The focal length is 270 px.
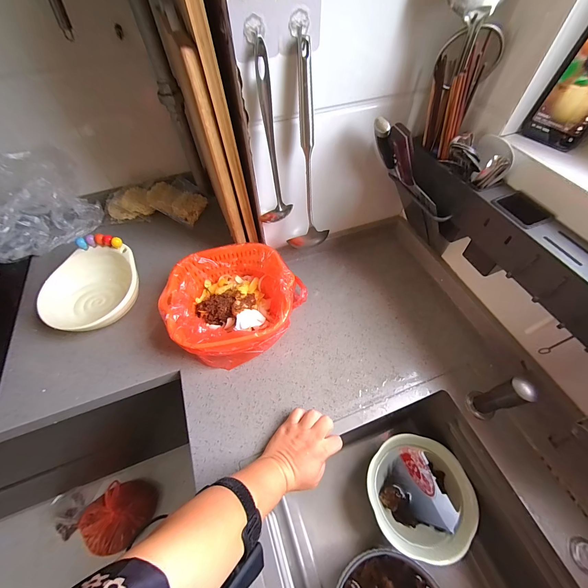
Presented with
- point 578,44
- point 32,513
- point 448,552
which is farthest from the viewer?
point 32,513

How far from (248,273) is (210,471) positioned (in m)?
0.384

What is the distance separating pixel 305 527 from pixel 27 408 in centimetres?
57.1

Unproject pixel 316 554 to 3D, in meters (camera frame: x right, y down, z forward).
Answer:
(0.044, 0.504, 0.526)

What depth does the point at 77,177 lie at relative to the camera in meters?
0.774

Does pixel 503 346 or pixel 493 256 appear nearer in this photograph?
pixel 493 256

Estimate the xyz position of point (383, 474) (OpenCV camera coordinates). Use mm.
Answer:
(181, 368, 552)

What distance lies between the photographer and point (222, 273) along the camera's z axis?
0.623m

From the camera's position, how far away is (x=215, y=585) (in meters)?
0.250

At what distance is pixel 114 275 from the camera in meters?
0.595

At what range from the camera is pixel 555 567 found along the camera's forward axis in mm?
379

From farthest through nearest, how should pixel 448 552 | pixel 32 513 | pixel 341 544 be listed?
pixel 32 513, pixel 341 544, pixel 448 552

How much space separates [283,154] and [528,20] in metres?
0.379

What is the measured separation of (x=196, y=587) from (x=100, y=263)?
1.952 feet

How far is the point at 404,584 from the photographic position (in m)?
0.457

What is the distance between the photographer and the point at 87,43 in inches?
29.93

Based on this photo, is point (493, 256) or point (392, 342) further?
point (392, 342)

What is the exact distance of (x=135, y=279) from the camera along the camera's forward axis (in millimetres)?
585

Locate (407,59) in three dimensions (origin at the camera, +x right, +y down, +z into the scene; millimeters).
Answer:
(175, -361, 418)

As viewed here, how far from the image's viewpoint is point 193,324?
49.7cm

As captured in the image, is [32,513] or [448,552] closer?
[448,552]

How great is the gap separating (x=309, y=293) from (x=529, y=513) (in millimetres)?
497

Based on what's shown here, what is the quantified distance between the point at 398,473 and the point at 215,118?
738mm
